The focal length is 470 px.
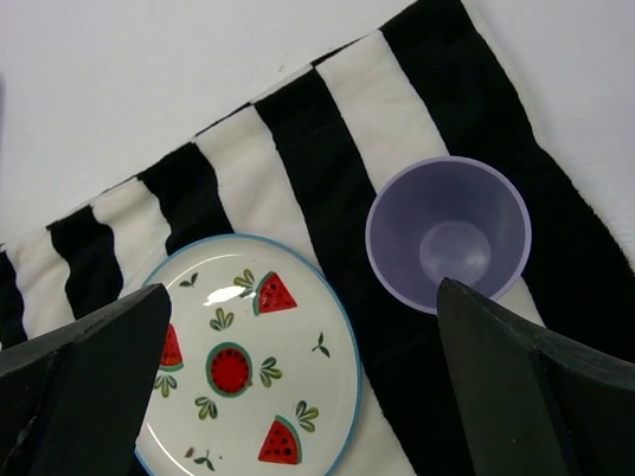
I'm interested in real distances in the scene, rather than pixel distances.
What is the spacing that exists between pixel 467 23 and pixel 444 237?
0.152 m

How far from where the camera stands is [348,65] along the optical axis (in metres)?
0.358

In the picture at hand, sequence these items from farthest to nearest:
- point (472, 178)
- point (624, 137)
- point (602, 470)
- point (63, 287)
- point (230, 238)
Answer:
point (63, 287)
point (230, 238)
point (624, 137)
point (472, 178)
point (602, 470)

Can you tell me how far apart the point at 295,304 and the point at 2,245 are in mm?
295

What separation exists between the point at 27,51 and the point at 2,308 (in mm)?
276

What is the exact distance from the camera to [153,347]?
0.441 ft

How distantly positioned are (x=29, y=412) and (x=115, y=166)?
0.397m

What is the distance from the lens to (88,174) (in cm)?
44.6

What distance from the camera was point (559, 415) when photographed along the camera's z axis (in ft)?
0.244

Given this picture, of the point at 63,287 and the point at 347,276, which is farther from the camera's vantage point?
the point at 63,287

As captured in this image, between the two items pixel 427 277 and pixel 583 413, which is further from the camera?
pixel 427 277

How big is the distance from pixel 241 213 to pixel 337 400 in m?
0.160

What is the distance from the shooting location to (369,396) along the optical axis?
12.54 inches

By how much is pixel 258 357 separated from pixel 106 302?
0.157 metres

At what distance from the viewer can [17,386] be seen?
7.5cm

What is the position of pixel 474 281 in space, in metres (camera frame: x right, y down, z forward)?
(0.105, 0.029, 0.313)

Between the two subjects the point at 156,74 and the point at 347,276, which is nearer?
the point at 347,276

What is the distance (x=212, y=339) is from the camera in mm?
368

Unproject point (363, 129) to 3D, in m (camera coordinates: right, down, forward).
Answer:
(0.035, -0.082, 0.355)

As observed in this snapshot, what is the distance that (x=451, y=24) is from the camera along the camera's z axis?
0.329 m

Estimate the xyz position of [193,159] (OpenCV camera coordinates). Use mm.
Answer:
(-104, -66, 391)

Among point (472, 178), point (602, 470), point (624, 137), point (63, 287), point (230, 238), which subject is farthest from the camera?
point (63, 287)

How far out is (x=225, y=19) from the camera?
420mm
